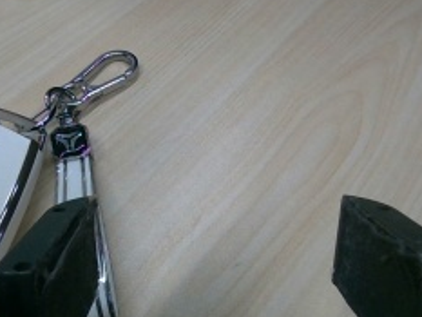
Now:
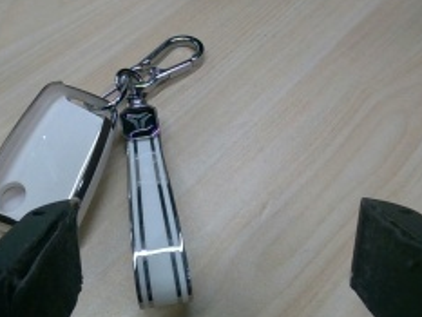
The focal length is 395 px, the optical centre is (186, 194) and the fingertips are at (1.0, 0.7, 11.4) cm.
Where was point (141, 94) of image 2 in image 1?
[74, 113]
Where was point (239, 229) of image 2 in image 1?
[172, 246]
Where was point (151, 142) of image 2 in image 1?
[81, 162]
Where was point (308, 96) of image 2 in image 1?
[243, 107]
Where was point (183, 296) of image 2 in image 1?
out of view
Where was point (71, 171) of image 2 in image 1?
out of view
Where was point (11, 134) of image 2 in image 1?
out of view
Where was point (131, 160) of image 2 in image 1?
[60, 182]
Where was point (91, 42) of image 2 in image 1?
[23, 60]
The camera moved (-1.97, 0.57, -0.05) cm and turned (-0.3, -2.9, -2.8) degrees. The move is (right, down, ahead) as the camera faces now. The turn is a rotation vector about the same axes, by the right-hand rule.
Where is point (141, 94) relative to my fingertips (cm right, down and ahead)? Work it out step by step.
In image 1: (74, 113)
Lens distortion: small
Corrected for the turn = (74, 113) rotated by (0.3, 2.9, 2.8) degrees = (99, 107)
Parallax in x = 99 - 141 = -42 px
Pixels from centre = 99 - 186 = -87 px
Depth = (focal length * move right - pixels from centre * move ahead) / parallax = (395 * (-1.97) - (-87) * (-0.05)) / (-42) = (-778.15 - 4.35) / (-42) = -782.5 / (-42) = 18.6 cm
Right of the camera = (x - centre x) * depth / focal length = (141 - 186) * 18.6 / 395 = -2.1 cm
Down from the camera = (y - centre y) * depth / focal length = (94 - 194) * 18.6 / 395 = -4.7 cm
Offset = (right, down, depth) - fingertips = (-2.1, -4.7, 18.6) - (1.0, 0.7, 11.4) = (-3.1, -5.4, 7.2) cm
If I closed now, would that point be between the fingertips? no
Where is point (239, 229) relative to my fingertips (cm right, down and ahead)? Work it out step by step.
In image 1: (172, 246)
Lens distortion: small
Corrected for the turn = (172, 246) rotated by (0.3, 2.9, 2.8) degrees = (190, 244)
Parallax in x = 190 - 239 = -49 px
Pixels from centre = 190 - 186 = 4 px
Depth = (focal length * move right - pixels from centre * move ahead) / parallax = (395 * (-1.97) - 4 * (-0.05)) / (-49) = (-778.15 - (-0.2)) / (-49) = -777.95 / (-49) = 15.9 cm
Right of the camera = (x - centre x) * depth / focal length = (239 - 186) * 15.9 / 395 = 2.1 cm
Down from the camera = (y - centre y) * depth / focal length = (229 - 194) * 15.9 / 395 = 1.4 cm
Offset = (right, down, depth) - fingertips = (2.1, 1.4, 15.9) - (1.0, 0.7, 11.4) = (1.1, 0.7, 4.5) cm
If I closed now, would that point be between the fingertips? no
